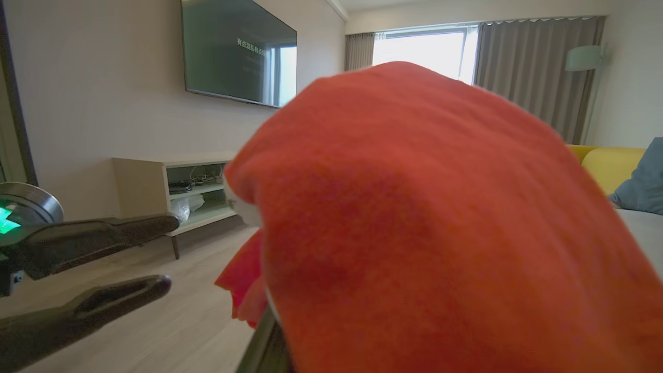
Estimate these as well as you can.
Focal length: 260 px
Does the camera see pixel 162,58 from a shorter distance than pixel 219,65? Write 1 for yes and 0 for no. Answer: 1
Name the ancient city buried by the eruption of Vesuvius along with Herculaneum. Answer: Pompeii
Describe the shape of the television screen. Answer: The television screen is a flat rectangle.
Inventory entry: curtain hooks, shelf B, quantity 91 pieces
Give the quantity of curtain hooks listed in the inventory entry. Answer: The inventory entry lists 91 pieces.
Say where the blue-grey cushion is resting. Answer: The blue-grey cushion is on the sofa at the right edge of the photo.
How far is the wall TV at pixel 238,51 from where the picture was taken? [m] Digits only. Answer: 1.78
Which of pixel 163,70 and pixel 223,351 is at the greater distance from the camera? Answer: pixel 163,70
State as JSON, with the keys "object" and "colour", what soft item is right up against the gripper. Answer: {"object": "cloth item", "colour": "orange-red"}
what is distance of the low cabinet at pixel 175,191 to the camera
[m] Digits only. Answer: 1.27
